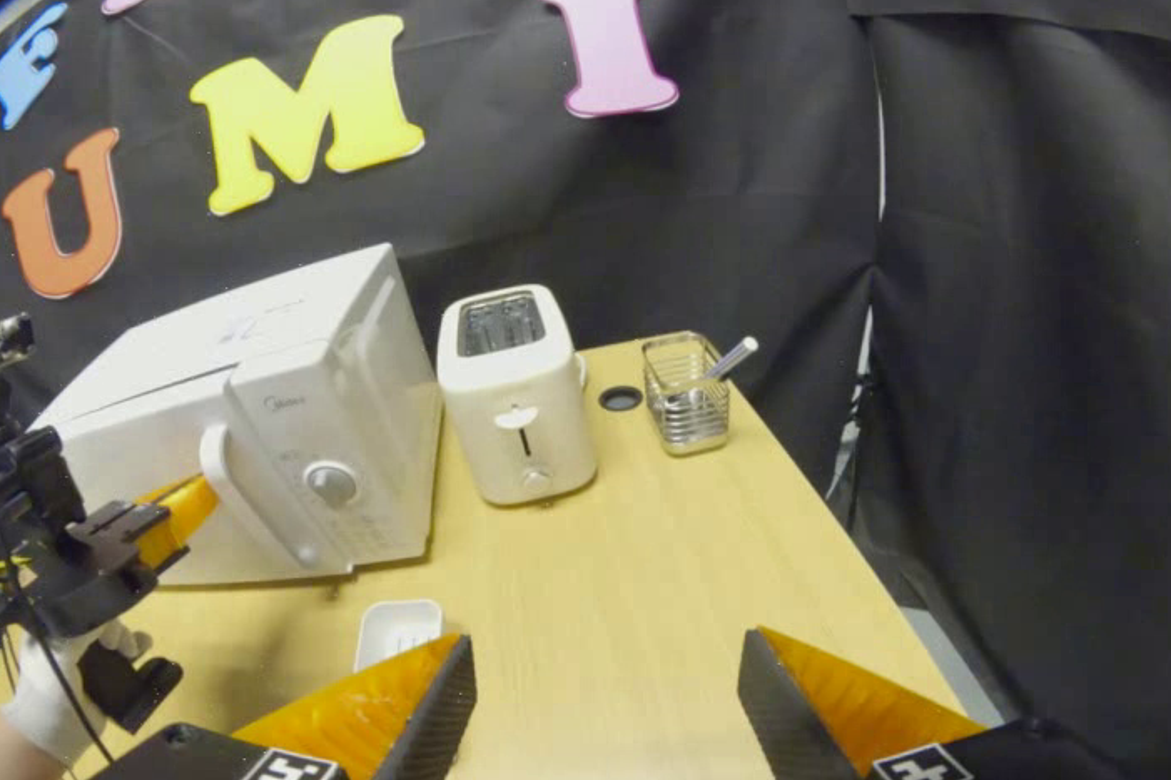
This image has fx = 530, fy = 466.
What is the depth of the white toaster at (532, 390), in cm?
48.9
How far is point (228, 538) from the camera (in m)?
0.42
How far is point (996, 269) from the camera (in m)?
0.55
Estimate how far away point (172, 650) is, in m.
0.40
